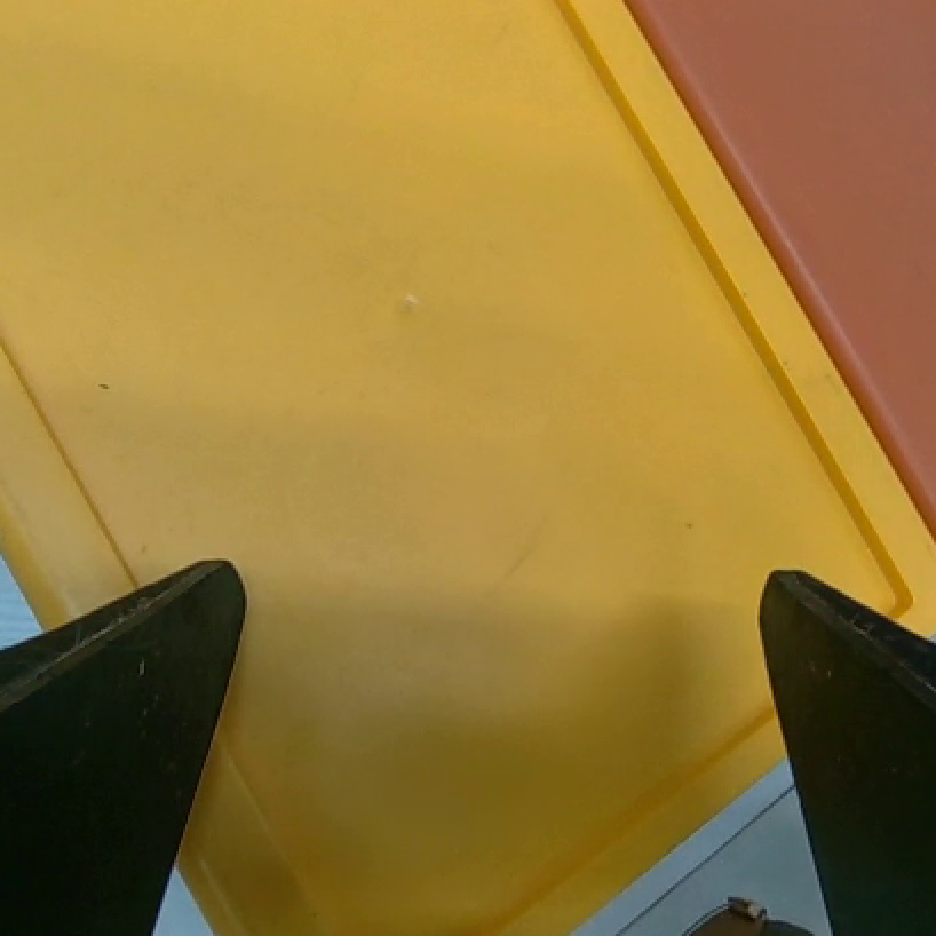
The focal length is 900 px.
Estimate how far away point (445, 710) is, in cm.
15.9
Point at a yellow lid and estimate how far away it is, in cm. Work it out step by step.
Position in the image: (401, 378)
Opposite edges: (0, 541), (702, 147)
Size in the image = sqrt((702 - 0)^2 + (541 - 147)^2) = 805 px
True size ≈ 15.9 cm
Distance from the camera = focal length * true size / size in the image = 900 * 15.9 / 805 = 17.8 cm
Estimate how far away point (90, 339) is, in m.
0.151
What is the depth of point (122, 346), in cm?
15.3
